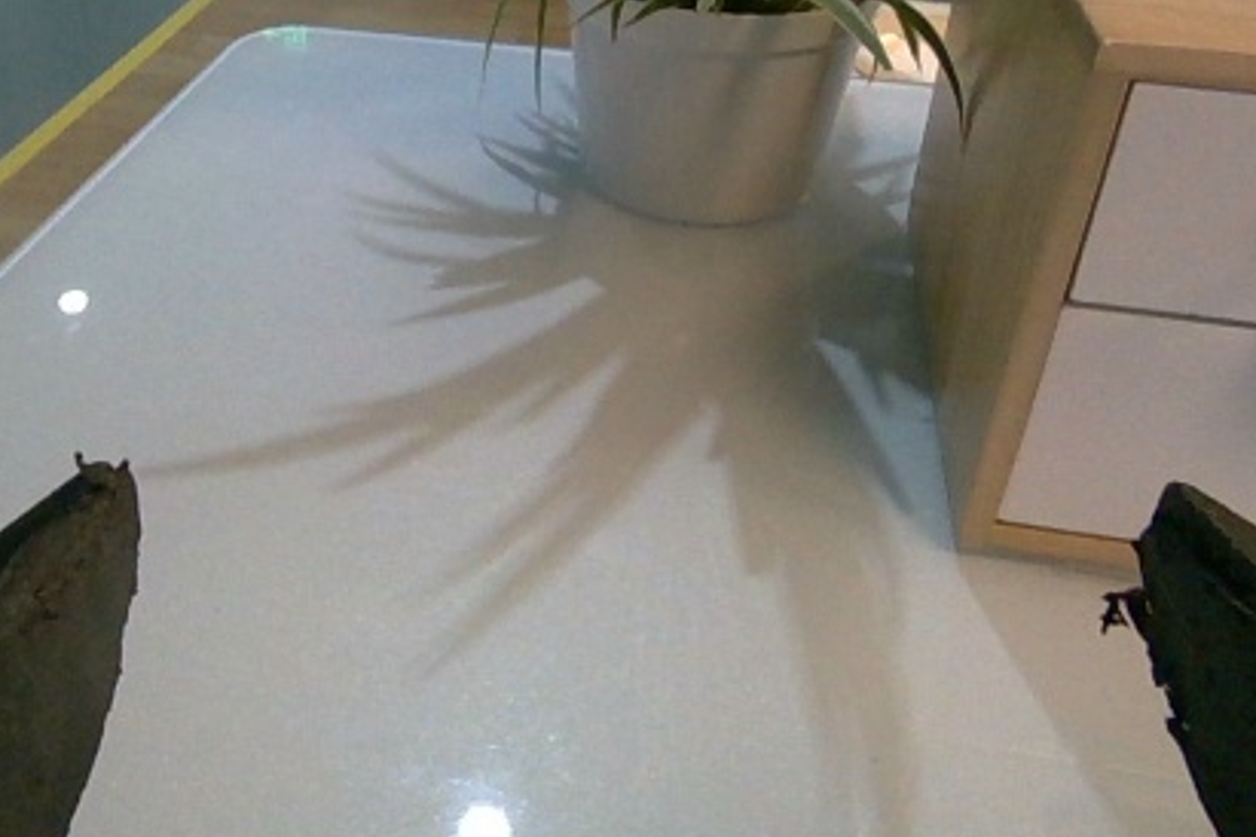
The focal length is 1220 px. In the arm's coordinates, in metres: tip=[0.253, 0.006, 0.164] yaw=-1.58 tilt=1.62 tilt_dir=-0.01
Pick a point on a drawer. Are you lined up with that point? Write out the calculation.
Drawer: pixel (1214, 181)
Going straight down, the gripper lands: below the picture
Error right in the picture ≈ 0.207 m
Error up in the picture ≈ 0.260 m
Picture right, in the arm's axes = (cos(yaw), sin(yaw)) = (cos(-1.58), sin(-1.58)) = (-0.009, -1.000)
Picture up, in the arm's axes = (-sin(yaw), cos(yaw)) = (1.000, -0.009)
Move = error right × picture right + error up × picture up = 0.207 × (-0.009, -1.000) + 0.260 × (1.000, -0.009) = (0.258, -0.209) m
Target = tip + move = (0.253, 0.006) + (0.258, -0.209) = (0.511, -0.203) m
Distance to move = √(0.258² + (-0.209)²) = 0.332 m
Lined up (within 0.02 m)? 0.332 ≥ 0.02, so no
